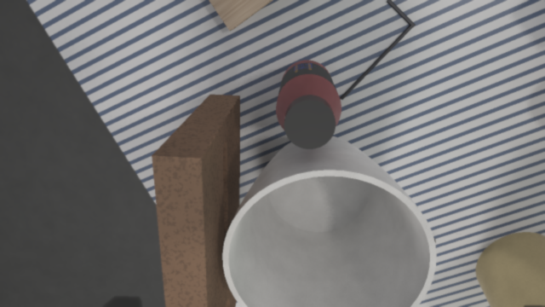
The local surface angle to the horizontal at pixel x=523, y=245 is 85°.
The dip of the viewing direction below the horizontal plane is 68°.
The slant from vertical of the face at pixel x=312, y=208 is 90°.
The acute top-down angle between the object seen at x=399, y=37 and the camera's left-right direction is 49°.
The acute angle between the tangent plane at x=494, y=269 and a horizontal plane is 85°.
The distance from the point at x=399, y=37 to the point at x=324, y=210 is 17 cm.
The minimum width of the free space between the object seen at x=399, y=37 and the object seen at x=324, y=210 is 3 cm.
